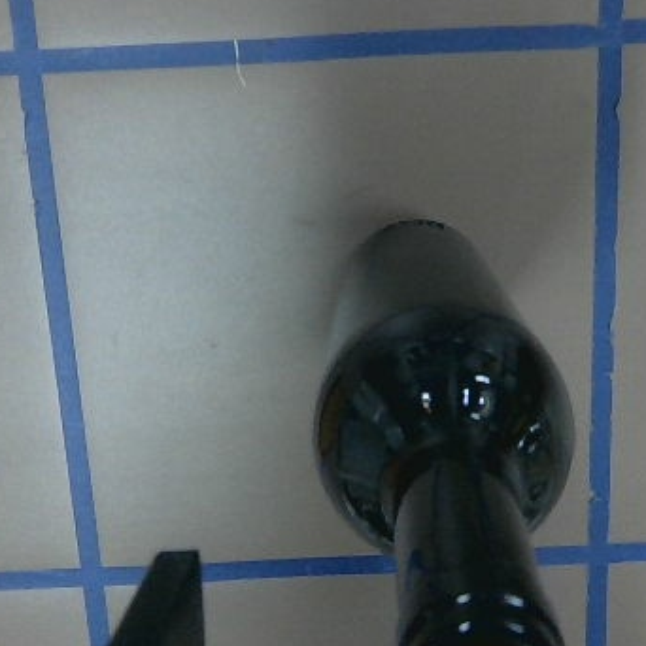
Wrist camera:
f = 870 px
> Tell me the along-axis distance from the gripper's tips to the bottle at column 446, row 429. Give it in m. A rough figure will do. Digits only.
0.05
